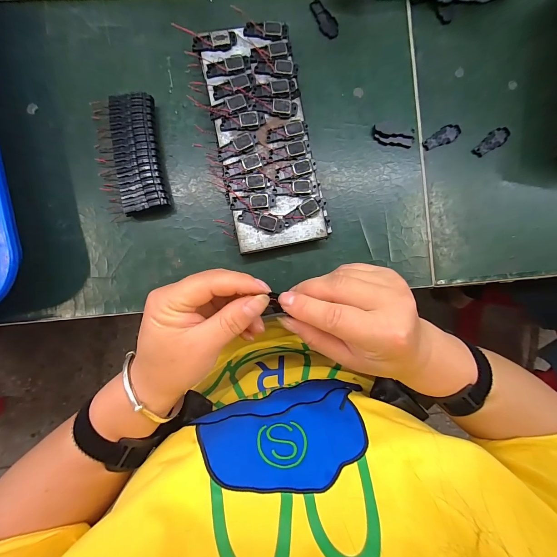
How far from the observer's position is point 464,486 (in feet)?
0.592

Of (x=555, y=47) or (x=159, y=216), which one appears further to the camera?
(x=555, y=47)

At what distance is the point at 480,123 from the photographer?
0.277 metres

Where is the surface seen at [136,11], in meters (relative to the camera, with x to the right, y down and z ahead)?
(-0.133, -0.251, 0.260)

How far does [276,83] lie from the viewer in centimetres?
24.6

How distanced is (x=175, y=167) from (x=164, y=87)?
77 mm

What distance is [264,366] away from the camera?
11.81 inches

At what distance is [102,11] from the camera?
258mm

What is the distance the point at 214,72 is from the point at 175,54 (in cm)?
5.3

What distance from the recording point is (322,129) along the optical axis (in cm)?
26.8

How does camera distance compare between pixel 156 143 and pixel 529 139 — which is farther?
pixel 529 139

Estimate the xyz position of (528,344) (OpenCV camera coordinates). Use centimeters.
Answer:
(96.1, 25.4, 106.4)

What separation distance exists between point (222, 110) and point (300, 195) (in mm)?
101

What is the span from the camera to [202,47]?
24.3 cm

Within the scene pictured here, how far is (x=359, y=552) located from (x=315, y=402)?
0.305 feet

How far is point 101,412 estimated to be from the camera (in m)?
0.212

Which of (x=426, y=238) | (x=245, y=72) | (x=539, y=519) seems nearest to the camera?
(x=539, y=519)

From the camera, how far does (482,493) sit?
177 mm

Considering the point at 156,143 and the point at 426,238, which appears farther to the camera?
the point at 426,238

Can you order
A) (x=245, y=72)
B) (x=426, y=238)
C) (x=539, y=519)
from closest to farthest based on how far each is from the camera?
(x=539, y=519), (x=245, y=72), (x=426, y=238)

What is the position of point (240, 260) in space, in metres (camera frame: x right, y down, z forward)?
(-0.036, -0.017, 0.262)

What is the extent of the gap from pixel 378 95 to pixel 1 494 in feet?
1.580

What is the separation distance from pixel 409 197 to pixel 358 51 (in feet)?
0.501
